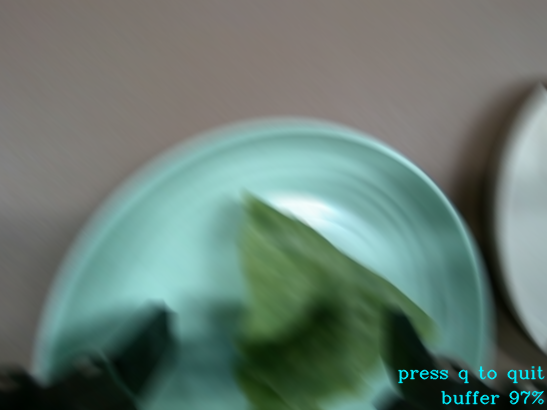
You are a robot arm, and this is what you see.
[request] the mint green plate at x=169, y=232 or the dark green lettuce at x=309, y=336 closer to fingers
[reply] the dark green lettuce
